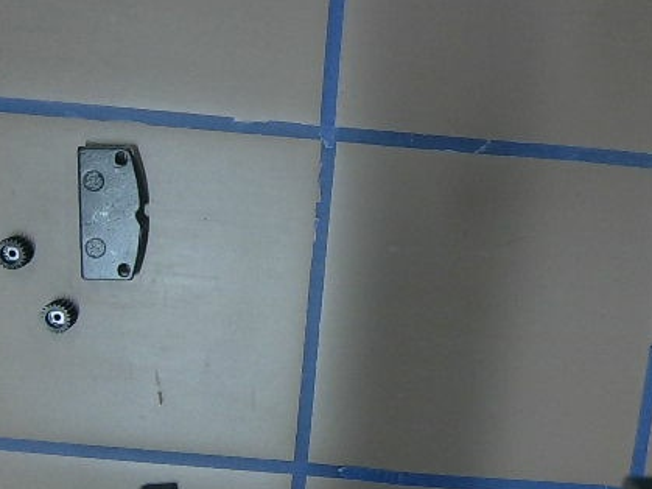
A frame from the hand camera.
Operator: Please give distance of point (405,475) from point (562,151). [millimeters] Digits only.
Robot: 252
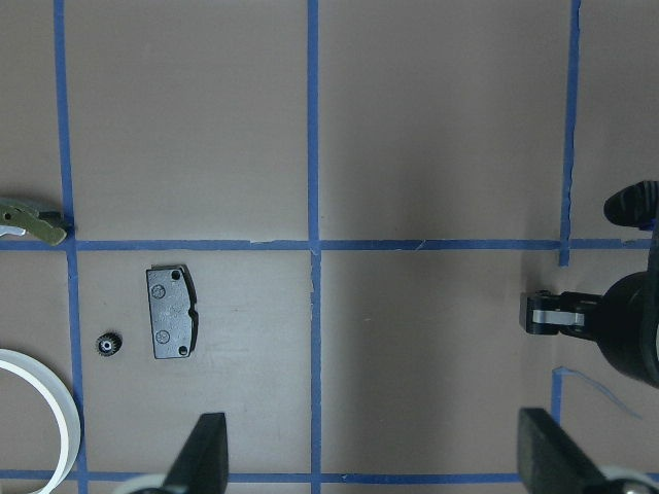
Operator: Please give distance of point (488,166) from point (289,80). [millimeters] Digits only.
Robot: 205
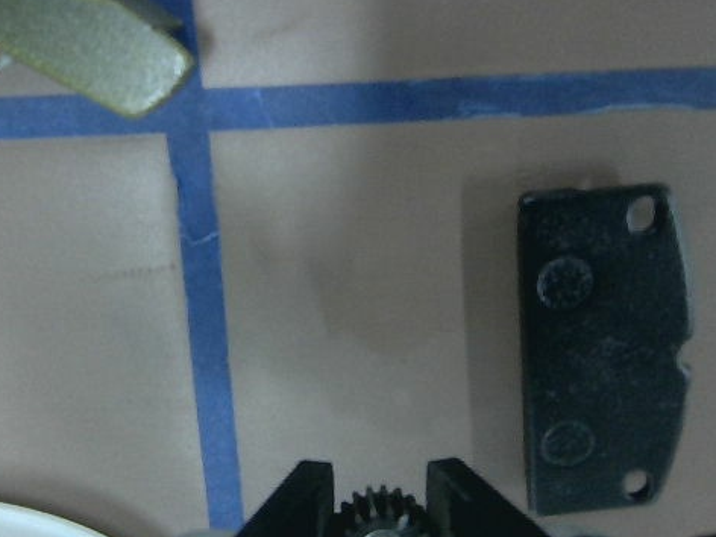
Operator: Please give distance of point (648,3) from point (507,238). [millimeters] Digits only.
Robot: 62
